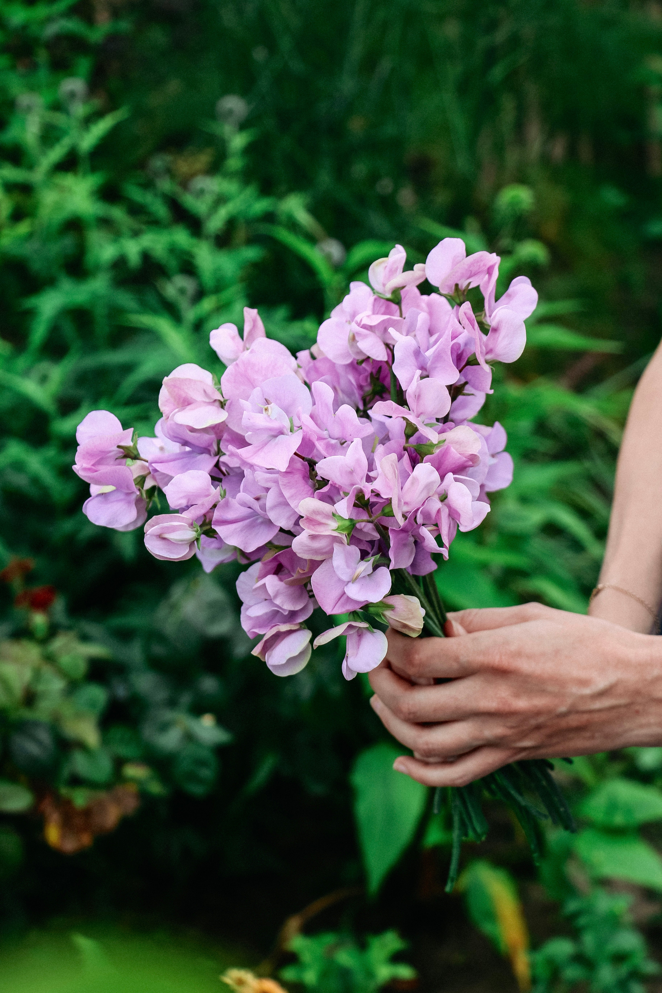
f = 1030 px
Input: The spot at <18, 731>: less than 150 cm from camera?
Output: Yes
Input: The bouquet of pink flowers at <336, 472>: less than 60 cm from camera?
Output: Yes
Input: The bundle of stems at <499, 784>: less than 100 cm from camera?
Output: Yes
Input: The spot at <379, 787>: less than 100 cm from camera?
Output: Yes
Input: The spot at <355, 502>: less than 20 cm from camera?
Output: No
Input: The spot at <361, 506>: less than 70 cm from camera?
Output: Yes
